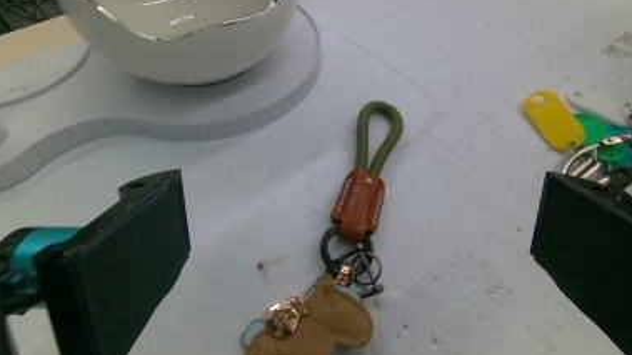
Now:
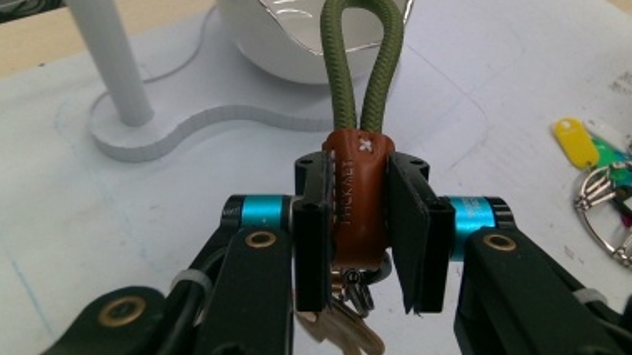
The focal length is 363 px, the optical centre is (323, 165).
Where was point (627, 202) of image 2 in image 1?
[630, 189]
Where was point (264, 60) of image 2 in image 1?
[120, 60]
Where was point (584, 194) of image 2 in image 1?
hidden
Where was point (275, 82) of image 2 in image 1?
[160, 88]
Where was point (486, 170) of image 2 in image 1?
[427, 166]
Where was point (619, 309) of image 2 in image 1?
hidden
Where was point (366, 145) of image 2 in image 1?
moved
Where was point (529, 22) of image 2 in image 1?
out of view
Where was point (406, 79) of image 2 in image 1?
[331, 70]
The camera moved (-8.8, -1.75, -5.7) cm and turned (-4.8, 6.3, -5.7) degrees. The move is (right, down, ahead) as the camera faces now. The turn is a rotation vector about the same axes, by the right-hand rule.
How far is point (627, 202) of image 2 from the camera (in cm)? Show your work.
Match in image 1: (630, 189)
Lens distortion: small
Corrected for the turn = (630, 189) rotated by (4.8, -6.3, 5.7) degrees = (564, 184)
Disparity in x = 564 − 627 = -63 px
Pixels from centre = 564 − 323 = 241 px
Depth = (focal length × move right − pixels from centre × move ahead) / disparity = (363 × (-8.8) − 241 × (-5.7)) / (-63) = (-3194.4 − (-1373.7)) / (-63) = -1820.7 / (-63) = 28.9 cm
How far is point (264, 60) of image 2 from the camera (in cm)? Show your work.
Match in image 1: (120, 60)
Lens distortion: small
Corrected for the turn = (120, 60) rotated by (4.8, -6.3, 5.7) degrees = (71, -7)
Disparity in x = 71 − 264 = -193 px
Pixels from centre = 71 − 323 = -252 px
Depth = (focal length × move right − pixels from centre × move ahead) / disparity = (363 × (-8.8) − (-252) × (-5.7)) / (-193) = (-3194.4 − 1436.4) / (-193) = -4630.8 / (-193) = 24.0 cm
